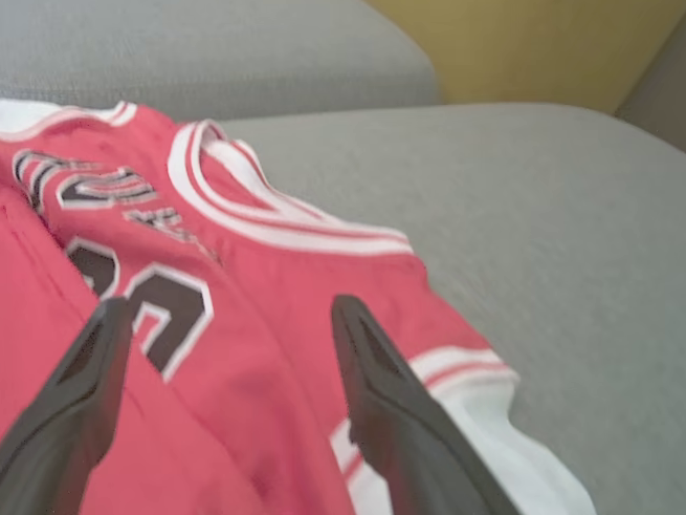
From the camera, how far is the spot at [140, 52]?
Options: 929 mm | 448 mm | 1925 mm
448 mm
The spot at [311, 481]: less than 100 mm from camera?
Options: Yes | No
No
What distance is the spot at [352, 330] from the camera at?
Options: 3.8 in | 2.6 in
3.8 in
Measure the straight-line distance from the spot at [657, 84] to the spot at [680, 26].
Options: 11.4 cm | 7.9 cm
7.9 cm
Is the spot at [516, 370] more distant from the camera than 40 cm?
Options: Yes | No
No
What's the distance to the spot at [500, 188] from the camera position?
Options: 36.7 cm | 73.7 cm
36.7 cm
